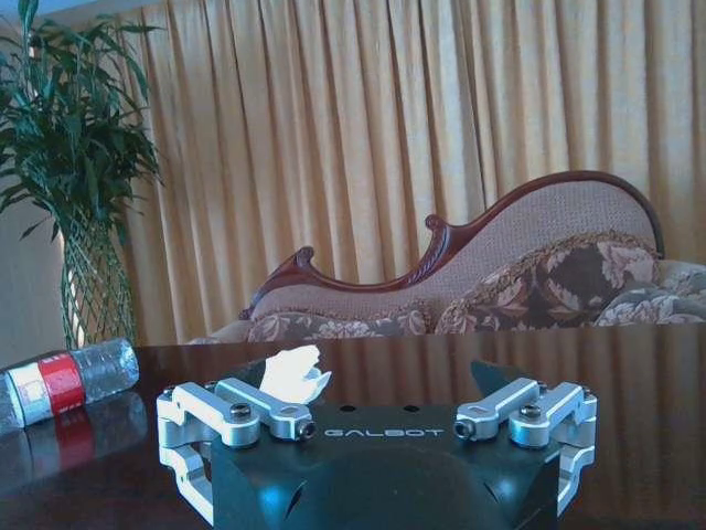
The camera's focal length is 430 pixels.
<question>Quick one: depth of point (460, 53) in centimetres? Roughly is fine.</question>
<answer>211</answer>
<question>What's the depth to the bottle at (66, 381) in centimetres? Roughly is fine.</question>
<answer>46</answer>
<question>Looking at this photo, what's the depth of the paper at (292, 371) in centimetres? Roughly is fine.</question>
<answer>41</answer>
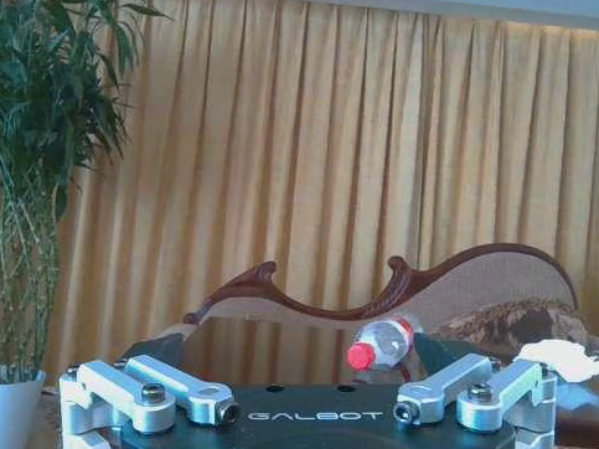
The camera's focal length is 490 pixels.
<question>Quick one: depth of point (45, 104) in centimetres? Roughly is fine.</question>
<answer>187</answer>
<question>What's the depth to the bottle at (382, 342) in centimetres? Roughly is fine.</question>
<answer>67</answer>
<question>Looking at this photo, what's the depth of point (115, 311) in centimetres? Roughly is fine.</question>
<answer>256</answer>
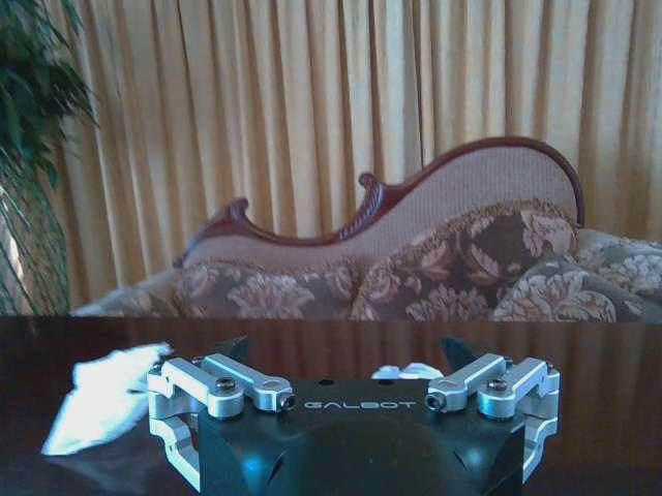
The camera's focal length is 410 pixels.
<question>Quick one: depth of point (544, 279) in centimetres? Roughly is fine.</question>
<answer>99</answer>
<question>What's the depth to the small pale wrapper at (409, 370) in centimetres? Roughly is fine.</question>
<answer>33</answer>
<question>Looking at this photo, what's the depth of the white paper at (104, 397) in centimetres? Roughly is fine.</question>
<answer>31</answer>
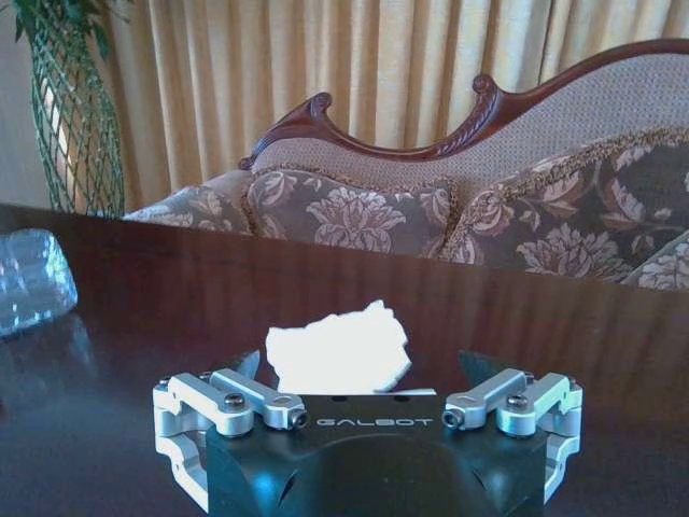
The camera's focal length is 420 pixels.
<question>Quick one: depth of point (581, 238) in centimetres? Roughly is fine.</question>
<answer>116</answer>
<question>What's the depth to the table at (163, 312) in centimetres? Roughly is fine.</question>
<answer>31</answer>
<question>Looking at this photo, what's the depth of point (237, 46) in centimetres? Roughly is fine.</question>
<answer>207</answer>
